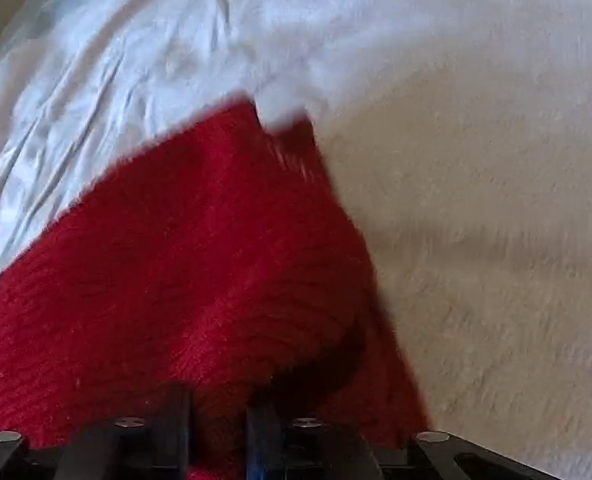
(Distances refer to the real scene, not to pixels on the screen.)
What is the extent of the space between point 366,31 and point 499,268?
18.8cm

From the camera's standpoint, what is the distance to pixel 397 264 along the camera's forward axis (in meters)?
0.233

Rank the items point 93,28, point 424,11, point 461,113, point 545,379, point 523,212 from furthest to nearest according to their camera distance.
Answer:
point 93,28 > point 424,11 > point 461,113 > point 523,212 > point 545,379

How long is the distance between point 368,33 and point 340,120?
0.072 metres

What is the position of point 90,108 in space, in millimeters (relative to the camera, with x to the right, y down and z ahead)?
(-179, -118, 477)

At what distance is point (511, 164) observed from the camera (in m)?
0.229

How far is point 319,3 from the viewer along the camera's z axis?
383 millimetres

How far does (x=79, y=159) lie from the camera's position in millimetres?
444

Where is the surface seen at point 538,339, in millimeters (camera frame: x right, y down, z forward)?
(85, 33, 185)

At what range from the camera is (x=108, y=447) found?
84mm

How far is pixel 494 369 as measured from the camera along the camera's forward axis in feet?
0.617

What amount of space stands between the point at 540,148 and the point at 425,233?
6.2cm

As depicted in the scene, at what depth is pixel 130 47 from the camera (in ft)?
1.634

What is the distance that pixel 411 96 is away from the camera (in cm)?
28.3

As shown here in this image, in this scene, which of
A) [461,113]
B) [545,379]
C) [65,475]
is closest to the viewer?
[65,475]

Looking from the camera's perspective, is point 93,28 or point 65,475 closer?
point 65,475

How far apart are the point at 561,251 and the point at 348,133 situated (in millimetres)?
131

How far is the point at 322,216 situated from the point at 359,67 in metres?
0.164

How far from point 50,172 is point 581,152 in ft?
1.331

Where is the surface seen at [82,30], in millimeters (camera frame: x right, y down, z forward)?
(-257, -263, 642)

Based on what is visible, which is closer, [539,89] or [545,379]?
[545,379]

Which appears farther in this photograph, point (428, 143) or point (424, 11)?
point (424, 11)

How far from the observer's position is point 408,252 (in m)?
0.233
